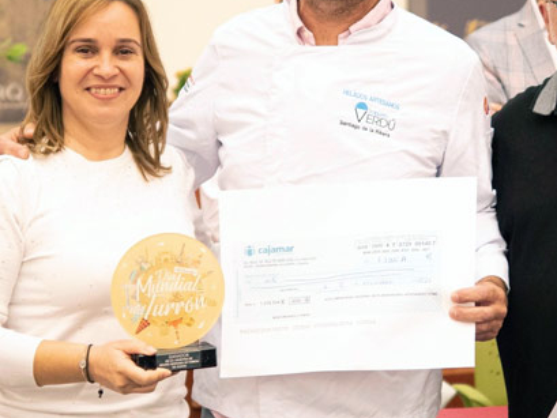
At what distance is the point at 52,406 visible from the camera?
186 cm

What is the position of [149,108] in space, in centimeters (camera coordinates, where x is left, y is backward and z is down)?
(22, -202, -17)

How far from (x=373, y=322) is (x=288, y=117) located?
37 cm

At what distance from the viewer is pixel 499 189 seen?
82.3 inches

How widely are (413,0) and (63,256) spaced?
4.97 m

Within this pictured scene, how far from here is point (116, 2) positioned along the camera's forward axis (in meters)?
1.95

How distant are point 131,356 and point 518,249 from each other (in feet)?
2.29

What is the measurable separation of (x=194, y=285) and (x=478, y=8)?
5.04m

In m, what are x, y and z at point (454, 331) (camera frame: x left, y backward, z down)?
(-0.29, -1.93, 0.20)

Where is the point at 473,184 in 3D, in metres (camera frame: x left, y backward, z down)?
(-0.32, -1.93, -0.04)

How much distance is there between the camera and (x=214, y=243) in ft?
6.82

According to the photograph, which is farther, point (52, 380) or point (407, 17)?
point (407, 17)

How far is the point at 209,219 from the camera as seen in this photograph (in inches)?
81.9

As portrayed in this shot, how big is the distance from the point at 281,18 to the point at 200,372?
0.63 meters

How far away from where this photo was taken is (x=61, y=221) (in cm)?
186

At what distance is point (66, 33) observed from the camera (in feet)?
6.35

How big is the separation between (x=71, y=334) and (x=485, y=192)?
0.74 metres

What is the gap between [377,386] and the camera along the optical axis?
1.96 m

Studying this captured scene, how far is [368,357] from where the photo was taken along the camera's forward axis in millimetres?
1930
